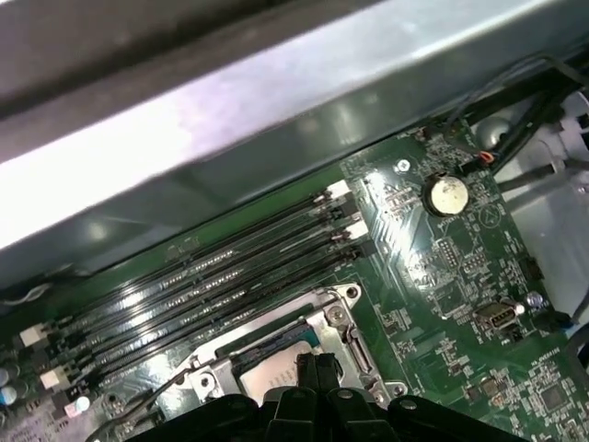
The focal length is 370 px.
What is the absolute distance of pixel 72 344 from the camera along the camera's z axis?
0.540ft

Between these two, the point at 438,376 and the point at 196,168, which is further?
the point at 438,376

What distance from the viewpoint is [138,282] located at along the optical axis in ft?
0.57

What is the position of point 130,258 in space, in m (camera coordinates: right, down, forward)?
(-0.078, 0.016, 0.174)

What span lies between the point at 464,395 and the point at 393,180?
118 millimetres

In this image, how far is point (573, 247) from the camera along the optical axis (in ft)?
0.69

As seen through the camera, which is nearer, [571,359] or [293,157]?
[293,157]

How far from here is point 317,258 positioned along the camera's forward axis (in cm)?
18.1

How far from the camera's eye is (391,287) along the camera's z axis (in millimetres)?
186

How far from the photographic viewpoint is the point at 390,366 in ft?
0.61

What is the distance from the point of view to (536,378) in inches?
7.58

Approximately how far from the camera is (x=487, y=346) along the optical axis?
19.0cm

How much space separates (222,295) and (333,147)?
8.7 centimetres

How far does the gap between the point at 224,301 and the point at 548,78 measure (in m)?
0.22

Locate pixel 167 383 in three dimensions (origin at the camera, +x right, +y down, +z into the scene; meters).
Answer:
(-0.060, 0.076, 0.174)

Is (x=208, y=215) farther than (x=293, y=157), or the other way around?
(x=208, y=215)

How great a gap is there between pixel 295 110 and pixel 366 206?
0.12m
